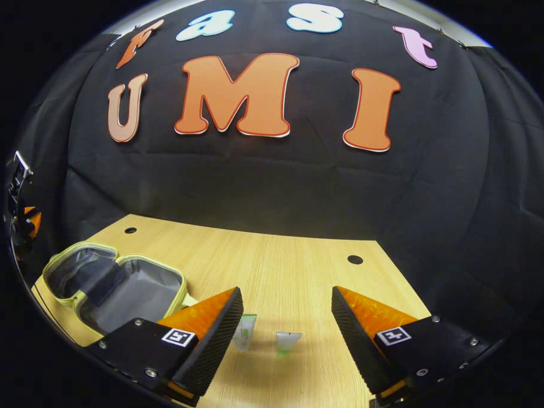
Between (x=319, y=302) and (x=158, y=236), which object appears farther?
(x=158, y=236)

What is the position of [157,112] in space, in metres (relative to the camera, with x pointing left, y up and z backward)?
(0.372, 0.333, -0.467)

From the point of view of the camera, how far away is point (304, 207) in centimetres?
58.7

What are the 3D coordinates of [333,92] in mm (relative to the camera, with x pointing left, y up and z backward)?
(-156, 338, -410)

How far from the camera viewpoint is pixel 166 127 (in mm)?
491

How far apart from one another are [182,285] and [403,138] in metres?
0.702

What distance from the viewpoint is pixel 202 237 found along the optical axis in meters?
0.602

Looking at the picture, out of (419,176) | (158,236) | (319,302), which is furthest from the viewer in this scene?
(158,236)

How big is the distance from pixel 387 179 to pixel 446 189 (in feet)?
0.931

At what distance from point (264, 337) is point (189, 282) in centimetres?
23.4

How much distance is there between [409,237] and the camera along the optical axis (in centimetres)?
59.6

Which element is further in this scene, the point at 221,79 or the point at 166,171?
the point at 166,171

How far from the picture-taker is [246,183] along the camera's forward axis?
0.565 metres

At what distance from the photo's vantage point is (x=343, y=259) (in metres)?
0.530

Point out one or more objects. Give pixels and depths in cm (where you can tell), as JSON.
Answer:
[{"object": "small suitcase", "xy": [115, 286]}, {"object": "wooden table", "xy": [288, 266], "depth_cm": 49.7}]

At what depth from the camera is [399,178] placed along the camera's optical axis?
502 mm

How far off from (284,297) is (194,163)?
1.599 feet

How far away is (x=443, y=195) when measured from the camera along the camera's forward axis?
19.51 inches
